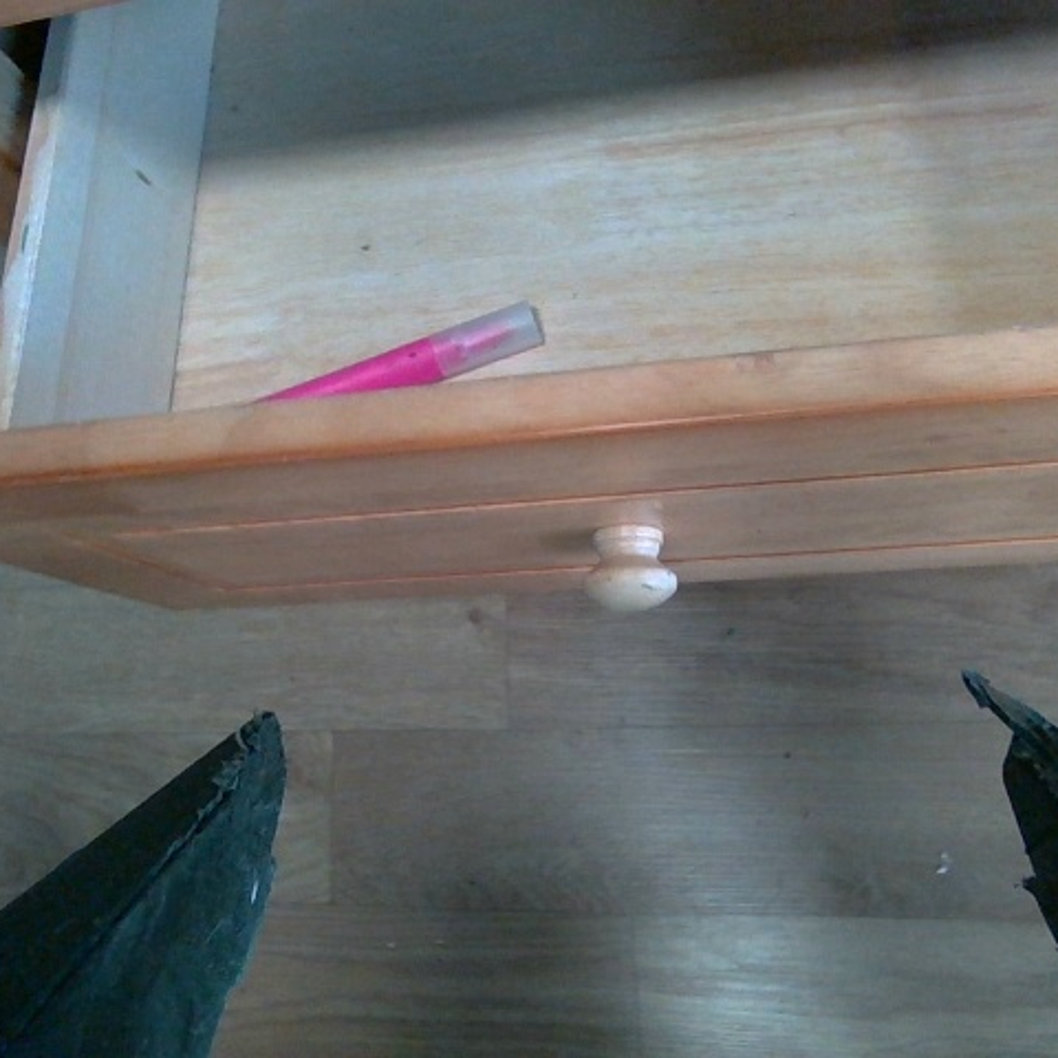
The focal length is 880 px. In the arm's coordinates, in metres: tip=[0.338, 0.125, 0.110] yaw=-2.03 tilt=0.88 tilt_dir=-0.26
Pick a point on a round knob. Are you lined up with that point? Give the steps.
Round knob: at (629, 583)
Where the gripper would land, going straight down: (734, 821)
Offset right in the image ≈ -0.014 m
Offset up in the image ≈ 0.051 m
Image right, in the arm's axes = (cos(yaw), sin(yaw)) = (cos(-2.03), sin(-2.03)) = (-0.443, -0.896)
Image up, in the arm's axes = (-sin(yaw), cos(yaw)) = (0.896, -0.443)
Move = offset right * image right + offset up * image up = -0.014 * (-0.443, -0.896) + 0.051 * (0.896, -0.443) = (0.052, -0.010) m
New position = tip + move = (0.338, 0.125) + (0.052, -0.010) = (0.390, 0.115) m
Length of the move = sqrt(0.052^2 + (-0.010)^2) = 0.053 m
Lined up (within 0.02 m)? 0.053 >= 0.02, so no
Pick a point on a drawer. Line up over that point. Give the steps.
Drawer: at (889, 281)
Where the gripper would land, going straight down: (734, 821)
Offset right in the image ≈ 0.066 m
Offset up in the image ≈ 0.161 m
Image right, in the arm's axes = (cos(yaw), sin(yaw)) = (cos(-2.03), sin(-2.03)) = (-0.443, -0.896)
Image up, in the arm's axes = (-sin(yaw), cos(yaw)) = (0.896, -0.443)
Move = offset right * image right + offset up * image up = 0.066 * (-0.443, -0.896) + 0.161 * (0.896, -0.443) = (0.115, -0.130) m
New position = tip + move = (0.338, 0.125) + (0.115, -0.130) = (0.453, -0.005) m
Length of the move = sqrt(0.115^2 + (-0.130)^2) = 0.174 m
Lined up to begin with (within 0.02 m)? 0.174 >= 0.02, so no
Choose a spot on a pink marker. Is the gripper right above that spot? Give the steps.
Pink marker: at (505, 331)
Where the gripper would land, going straight down: (734, 821)
Offset right in the image ≈ -0.058 m
Offset up in the image ≈ 0.146 m
Image right, in the arm's axes = (cos(yaw), sin(yaw)) = (cos(-2.03), sin(-2.03)) = (-0.443, -0.896)
Image up, in the arm's axes = (-sin(yaw), cos(yaw)) = (0.896, -0.443)
Move = offset right * image right + offset up * image up = -0.058 * (-0.443, -0.896) + 0.146 * (0.896, -0.443) = (0.157, -0.013) m
New position = tip + move = (0.338, 0.125) + (0.157, -0.013) = (0.495, 0.112) m
Length of the move = sqrt(0.157^2 + (-0.013)^2) = 0.158 m
Lined up (within 0.02 m)? 0.158 >= 0.02, so no
